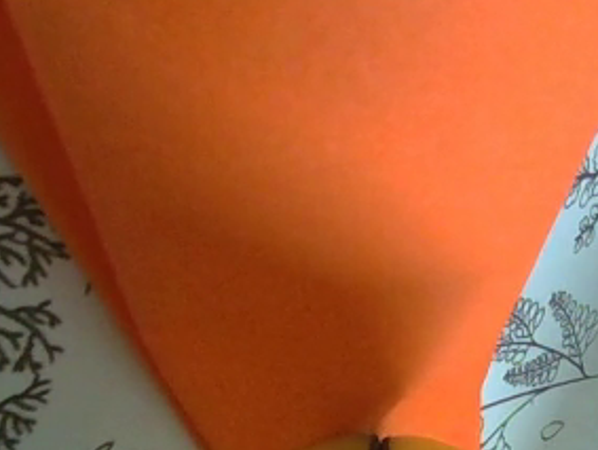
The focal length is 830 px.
- From where this photo was taken, how far away is point (294, 265) (cm)? A rough figure will do. Just the number.
= 8
- Now find how far point (506, 49) is from point (383, 290). Report lengths in cm. A rough figure will do. Just the number.
= 3
- Point (438, 324) — depth (cm)? A rough figure will do. Just the number.
= 9
